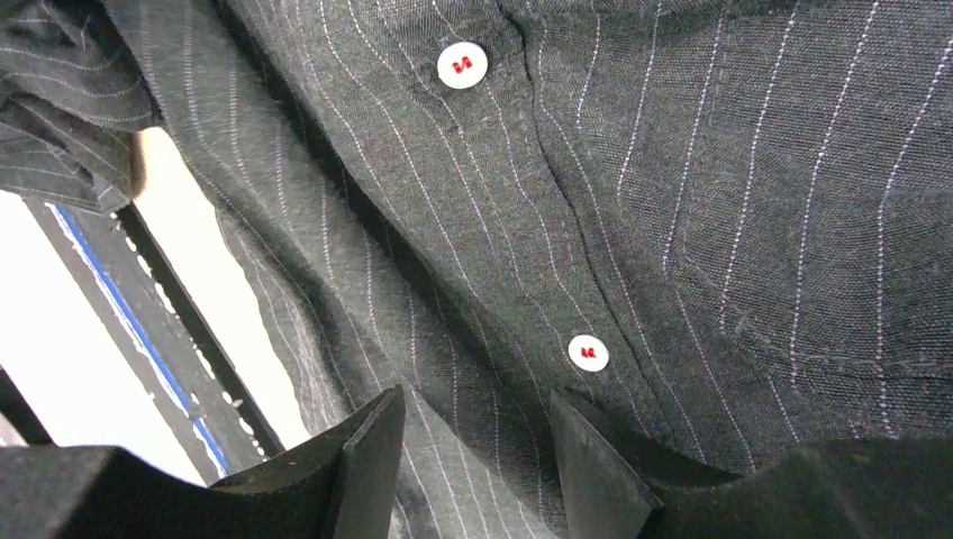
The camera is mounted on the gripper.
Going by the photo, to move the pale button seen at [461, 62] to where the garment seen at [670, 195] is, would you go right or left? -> right
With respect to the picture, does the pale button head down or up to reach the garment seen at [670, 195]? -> down
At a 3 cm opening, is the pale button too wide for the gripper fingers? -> no
